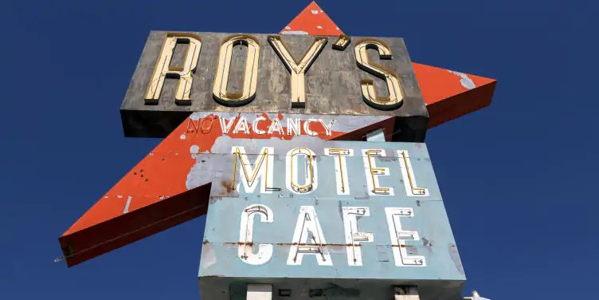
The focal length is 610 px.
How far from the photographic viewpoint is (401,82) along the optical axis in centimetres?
1759

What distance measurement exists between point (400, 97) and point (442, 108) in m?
1.68

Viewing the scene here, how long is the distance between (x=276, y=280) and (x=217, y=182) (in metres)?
3.16

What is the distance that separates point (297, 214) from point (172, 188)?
297 centimetres

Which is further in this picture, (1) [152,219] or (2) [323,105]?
(2) [323,105]

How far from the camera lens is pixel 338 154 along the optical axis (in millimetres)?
14539

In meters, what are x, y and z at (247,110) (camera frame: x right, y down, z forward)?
(-1.38, -1.04, 16.12)

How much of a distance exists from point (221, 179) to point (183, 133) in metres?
2.12

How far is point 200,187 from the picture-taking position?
44.5 feet

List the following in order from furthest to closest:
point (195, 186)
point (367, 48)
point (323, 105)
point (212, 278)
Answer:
point (367, 48)
point (323, 105)
point (195, 186)
point (212, 278)

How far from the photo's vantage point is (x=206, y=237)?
12023 millimetres

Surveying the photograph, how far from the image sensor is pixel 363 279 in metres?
11.4

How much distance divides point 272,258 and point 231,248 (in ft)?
2.73

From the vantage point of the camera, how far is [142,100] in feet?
53.2

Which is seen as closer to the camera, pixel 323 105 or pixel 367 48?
pixel 323 105

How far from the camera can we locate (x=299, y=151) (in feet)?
47.8

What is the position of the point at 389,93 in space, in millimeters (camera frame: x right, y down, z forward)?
(2509, -1559, 16906)

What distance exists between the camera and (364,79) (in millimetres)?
17594

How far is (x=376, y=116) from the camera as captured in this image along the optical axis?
16.0 metres

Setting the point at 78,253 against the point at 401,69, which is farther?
the point at 401,69

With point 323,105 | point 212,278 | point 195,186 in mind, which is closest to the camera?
point 212,278

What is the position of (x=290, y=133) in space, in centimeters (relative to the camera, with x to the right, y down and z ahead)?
(-23, -41, 1527)

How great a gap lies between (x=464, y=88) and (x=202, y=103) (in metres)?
7.63
